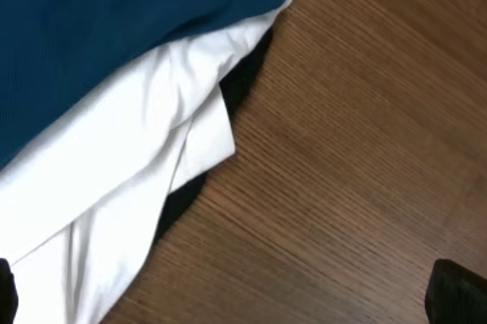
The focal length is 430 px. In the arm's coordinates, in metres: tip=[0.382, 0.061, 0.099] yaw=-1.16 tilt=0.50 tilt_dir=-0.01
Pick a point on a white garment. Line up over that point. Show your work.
White garment: pixel (61, 215)
Spot straight below the gripper: (172, 202)
Gap right in the image: about -0.046 m
Gap up in the image: about -0.001 m
Image right, in the arm's axes = (cos(yaw), sin(yaw)) = (cos(-1.16), sin(-1.16)) = (0.399, -0.917)
Image up, in the arm's axes = (-sin(yaw), cos(yaw)) = (0.917, 0.399)
Move = gap right * image right + gap up * image up = -0.046 * (0.399, -0.917) + (-0.001) * (0.917, 0.399) = (-0.019, 0.042) m
Target = tip + move = (0.382, 0.061) + (-0.019, 0.042) = (0.363, 0.103) m
Distance to move = sqrt((-0.019)^2 + 0.042^2) = 0.046 m
Lined up before the move (within 0.02 m)? 0.046 >= 0.02, so no
